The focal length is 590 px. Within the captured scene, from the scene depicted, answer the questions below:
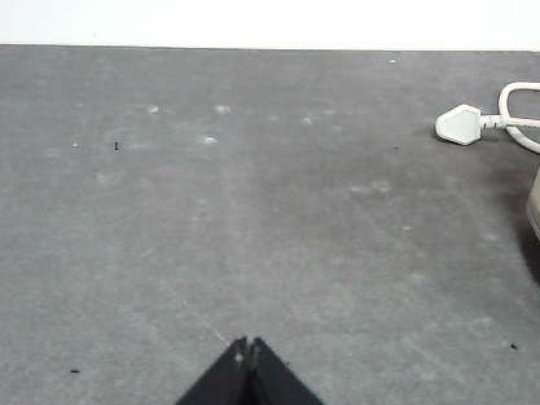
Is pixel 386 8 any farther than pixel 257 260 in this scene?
Yes

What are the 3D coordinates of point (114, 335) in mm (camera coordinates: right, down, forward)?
(-78, 67, 287)

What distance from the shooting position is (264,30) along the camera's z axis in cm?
72.8

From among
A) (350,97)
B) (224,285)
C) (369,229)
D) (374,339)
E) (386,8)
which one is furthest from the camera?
(386,8)

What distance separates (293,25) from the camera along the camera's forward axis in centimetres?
73.1

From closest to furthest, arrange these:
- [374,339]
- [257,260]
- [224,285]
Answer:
[374,339] < [224,285] < [257,260]

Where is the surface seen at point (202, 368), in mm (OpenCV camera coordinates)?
(-32, 78, 272)

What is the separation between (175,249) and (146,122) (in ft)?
0.644

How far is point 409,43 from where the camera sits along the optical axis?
2.507 feet

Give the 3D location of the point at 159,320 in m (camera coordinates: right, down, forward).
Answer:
(-0.057, 0.061, 0.299)

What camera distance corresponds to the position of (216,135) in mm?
501

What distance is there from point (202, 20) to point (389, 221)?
421mm

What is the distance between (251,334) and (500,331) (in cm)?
13.0

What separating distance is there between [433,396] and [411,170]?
9.09 inches

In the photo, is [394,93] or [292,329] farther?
[394,93]

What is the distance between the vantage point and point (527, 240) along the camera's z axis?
1.273 feet

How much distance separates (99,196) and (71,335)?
13.9cm

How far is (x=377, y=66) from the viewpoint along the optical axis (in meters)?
0.689

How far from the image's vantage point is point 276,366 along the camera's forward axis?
11.3 cm

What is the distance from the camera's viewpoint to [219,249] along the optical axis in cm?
35.8

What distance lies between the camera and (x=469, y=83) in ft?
2.134

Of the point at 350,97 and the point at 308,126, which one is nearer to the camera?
the point at 308,126

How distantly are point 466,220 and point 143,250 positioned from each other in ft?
0.712
